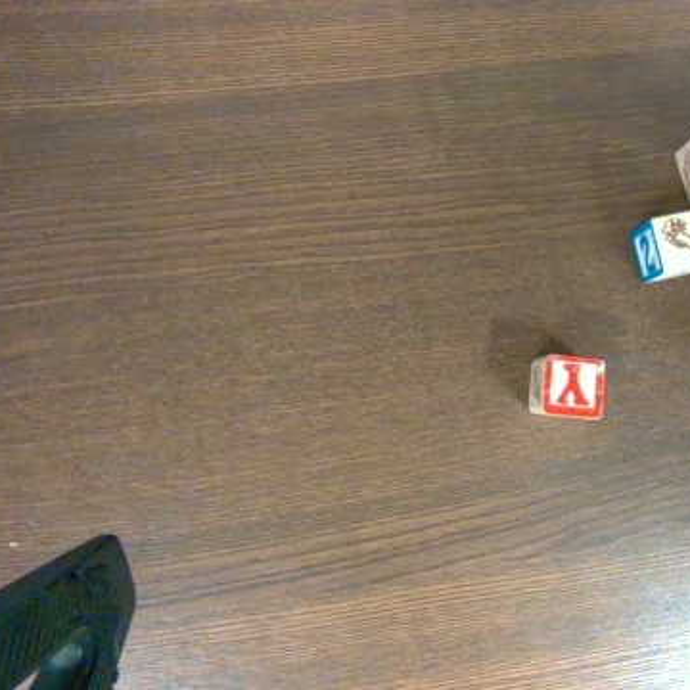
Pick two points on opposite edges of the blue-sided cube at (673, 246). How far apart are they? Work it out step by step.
Physical size: about 3.2 cm
Endpoints: (665, 214), (680, 274)
Size in pixels = sqrt((680 - 665)^2 + (274 - 214)^2) = 62 px
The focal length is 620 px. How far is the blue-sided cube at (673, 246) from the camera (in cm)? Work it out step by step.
Depth = focal length * physical size / size in pixels = 620 * 3.2 / 62 = 32.0 cm
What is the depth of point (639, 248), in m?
0.343
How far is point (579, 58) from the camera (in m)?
0.363
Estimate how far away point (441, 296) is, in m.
0.343
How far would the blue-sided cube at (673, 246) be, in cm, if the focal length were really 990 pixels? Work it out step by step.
Depth = focal length * physical size / size in pixels = 990 * 3.2 / 62 = 51.1 cm
